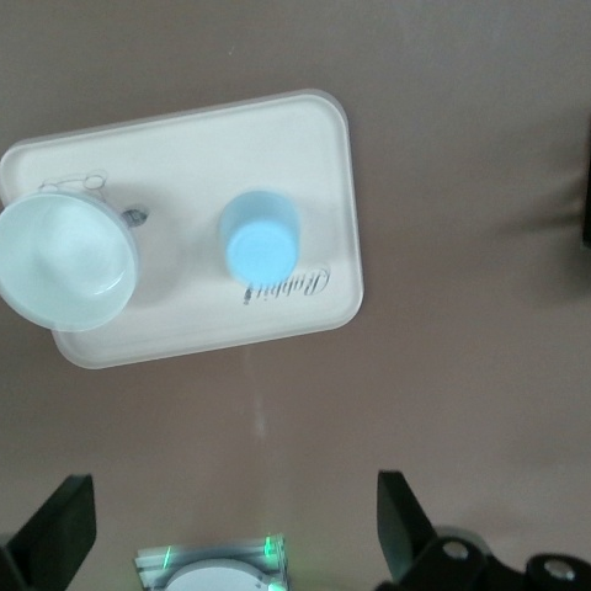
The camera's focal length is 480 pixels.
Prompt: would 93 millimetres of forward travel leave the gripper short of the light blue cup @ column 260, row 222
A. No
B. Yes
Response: B.

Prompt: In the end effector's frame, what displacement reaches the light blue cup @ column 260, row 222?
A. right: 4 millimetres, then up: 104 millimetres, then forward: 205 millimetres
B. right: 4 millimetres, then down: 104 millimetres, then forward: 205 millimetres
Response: A.

